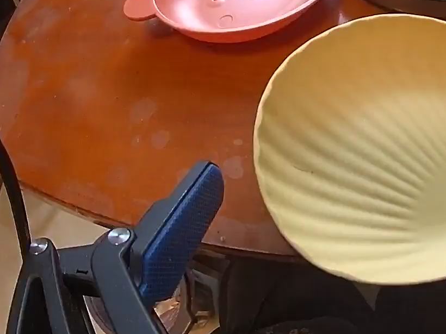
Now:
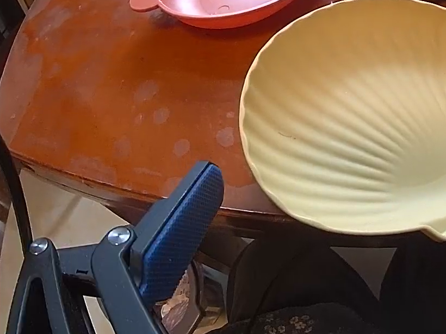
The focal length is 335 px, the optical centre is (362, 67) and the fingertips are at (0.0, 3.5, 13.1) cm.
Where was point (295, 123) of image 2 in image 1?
[312, 156]
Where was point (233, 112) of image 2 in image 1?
[241, 140]
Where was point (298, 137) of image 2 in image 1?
[316, 171]
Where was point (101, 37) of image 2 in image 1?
[93, 45]
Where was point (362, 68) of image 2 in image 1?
[381, 93]
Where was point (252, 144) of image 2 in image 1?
[269, 183]
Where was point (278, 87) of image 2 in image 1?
[292, 114]
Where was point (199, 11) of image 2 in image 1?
[200, 22]
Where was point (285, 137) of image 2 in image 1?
[302, 172]
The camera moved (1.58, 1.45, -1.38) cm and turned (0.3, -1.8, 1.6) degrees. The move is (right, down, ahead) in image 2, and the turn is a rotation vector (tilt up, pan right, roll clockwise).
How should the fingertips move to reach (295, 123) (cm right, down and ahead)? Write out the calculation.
In image 1: (312, 156)
Lens distortion: small
With the camera's turn undone = (312, 156) rotated by (-0.3, 1.8, -1.6) degrees = (325, 159)
Disparity in y = 159 - 123 = 36 px
Pixels from centre = 159 - 67 = 92 px
Depth = (focal length · move down - pixels from centre · move ahead) / disparity = (335 · 1.45 - 92 · (-1.38)) / 36 = (485.75 - (-126.96)) / 36 = 612.71 / 36 = 17.0 cm
Right of the camera = (x - centre x) · depth / focal length = (295 - 362) · 17.0 / 335 = -3.4 cm
Down from the camera = (y - centre y) · depth / focal length = (123 - 67) · 17.0 / 335 = 2.8 cm
From the fingertips = (right, down, depth) - fingertips = (-3.4, 2.8, 17.0) - (0.0, 3.5, 13.1) = (-3.4, -0.7, 3.9) cm
Is that point where the fingertips would close? no
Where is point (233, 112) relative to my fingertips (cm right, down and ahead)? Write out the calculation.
In image 1: (241, 140)
Lens distortion: too large to triangulate
Depth by eye ≈ 17.6 cm
Right of the camera ≈ -7.2 cm
Down from the camera ≈ 2.5 cm
From the fingertips = (right, down, depth) - fingertips = (-7.2, 2.5, 17.6) - (0.0, 3.5, 13.1) = (-7.2, -1.0, 4.5) cm
Is that point where the fingertips would close? no
